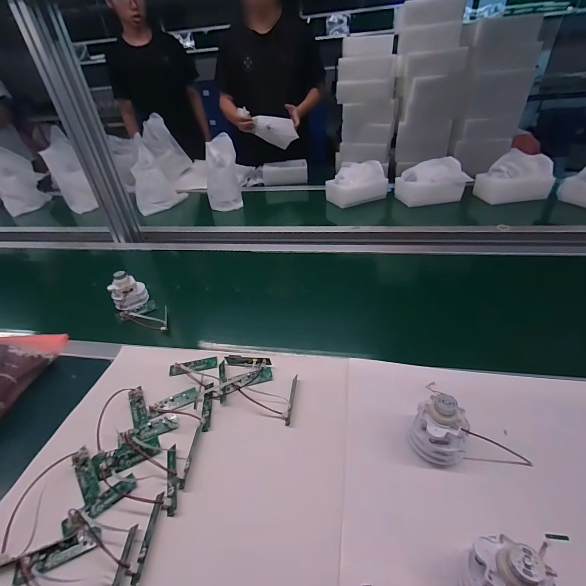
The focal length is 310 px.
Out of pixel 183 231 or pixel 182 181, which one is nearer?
pixel 183 231

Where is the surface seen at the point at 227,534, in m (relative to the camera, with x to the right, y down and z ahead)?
(-0.076, 0.276, 0.360)

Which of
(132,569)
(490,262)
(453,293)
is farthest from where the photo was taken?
(453,293)

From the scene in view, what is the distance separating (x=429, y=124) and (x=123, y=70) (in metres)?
1.666

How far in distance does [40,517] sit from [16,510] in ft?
0.098

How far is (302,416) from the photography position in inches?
17.93

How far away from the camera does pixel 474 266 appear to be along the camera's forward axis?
146.5 centimetres

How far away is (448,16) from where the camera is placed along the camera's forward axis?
1100 mm

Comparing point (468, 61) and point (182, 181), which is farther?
point (182, 181)

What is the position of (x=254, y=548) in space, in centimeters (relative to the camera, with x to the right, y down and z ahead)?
(-4.3, 28.3, 34.8)

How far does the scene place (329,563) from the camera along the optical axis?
0.324m

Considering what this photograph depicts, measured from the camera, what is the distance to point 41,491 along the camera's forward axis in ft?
1.263

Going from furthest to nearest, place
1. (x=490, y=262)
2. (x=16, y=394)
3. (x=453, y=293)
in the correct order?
(x=453, y=293), (x=490, y=262), (x=16, y=394)

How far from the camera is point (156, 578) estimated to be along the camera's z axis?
326 mm

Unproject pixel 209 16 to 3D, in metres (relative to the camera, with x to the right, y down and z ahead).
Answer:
(-0.422, -1.389, 1.579)

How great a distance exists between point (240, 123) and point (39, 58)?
77.8 cm

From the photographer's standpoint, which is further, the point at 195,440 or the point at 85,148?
the point at 85,148

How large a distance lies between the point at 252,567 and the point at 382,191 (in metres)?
1.154

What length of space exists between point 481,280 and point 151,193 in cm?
152.5

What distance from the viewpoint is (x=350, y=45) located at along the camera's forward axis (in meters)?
1.390

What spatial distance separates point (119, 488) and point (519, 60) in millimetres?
1602

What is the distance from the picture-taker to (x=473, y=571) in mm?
285

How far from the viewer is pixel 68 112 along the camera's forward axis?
0.844 m
